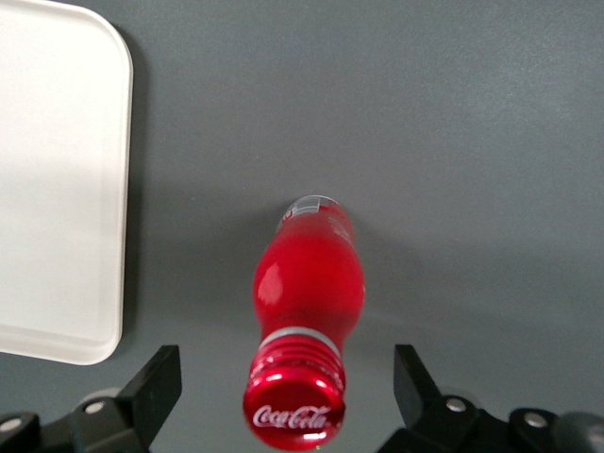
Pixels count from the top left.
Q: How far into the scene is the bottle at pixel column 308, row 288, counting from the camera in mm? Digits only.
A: 139
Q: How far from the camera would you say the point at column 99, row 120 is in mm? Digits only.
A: 259
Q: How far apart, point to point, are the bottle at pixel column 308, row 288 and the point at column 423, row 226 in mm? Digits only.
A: 162
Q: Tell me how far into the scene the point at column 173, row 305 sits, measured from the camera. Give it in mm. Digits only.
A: 296
